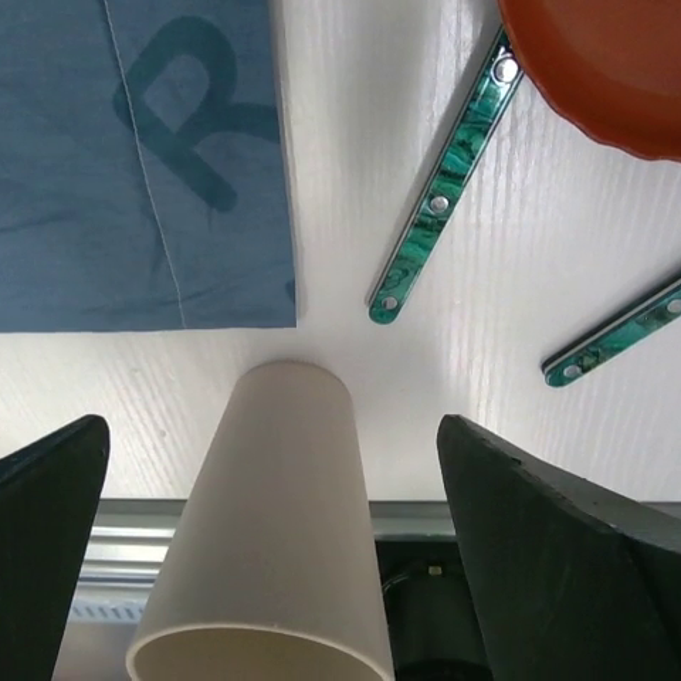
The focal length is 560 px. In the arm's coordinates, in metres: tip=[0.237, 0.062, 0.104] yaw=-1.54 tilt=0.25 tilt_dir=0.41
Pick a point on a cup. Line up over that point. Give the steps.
Cup: at (273, 527)
Spot straight below the gripper: (295, 265)
Offset right in the picture ≈ 0.001 m
Offset up in the picture ≈ -0.047 m
Picture right, in the arm's axes = (cos(yaw), sin(yaw)) = (cos(-1.54), sin(-1.54)) = (0.031, -1.000)
Picture up, in the arm's axes = (-sin(yaw), cos(yaw)) = (1.000, 0.031)
Move = offset right · picture right + offset up · picture up = 0.001 · (0.031, -1.000) + (-0.047) · (1.000, 0.031) = (-0.047, -0.002) m
New position = tip + move = (0.237, 0.062) + (-0.047, -0.002) = (0.190, 0.060) m
Length of the move = √((-0.047)² + (-0.002)²) = 0.047 m
Lined up before the move (within 0.02 m)? 0.047 ≥ 0.02, so no
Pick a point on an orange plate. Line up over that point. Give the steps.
Orange plate: at (640, 73)
Spot straight below the gripper: (295, 265)
Offset right in the picture ≈ 0.102 m
Offset up in the picture ≈ 0.073 m
Picture right, in the arm's axes = (cos(yaw), sin(yaw)) = (cos(-1.54), sin(-1.54)) = (0.031, -1.000)
Picture up, in the arm's axes = (-sin(yaw), cos(yaw)) = (1.000, 0.031)
Move = offset right · picture right + offset up · picture up = 0.102 · (0.031, -1.000) + 0.073 · (1.000, 0.031) = (0.076, -0.100) m
New position = tip + move = (0.237, 0.062) + (0.076, -0.100) = (0.313, -0.038) m
Length of the move = √(0.076² + (-0.100)²) = 0.126 m
Lined up before the move (within 0.02 m)? 0.126 ≥ 0.02, so no
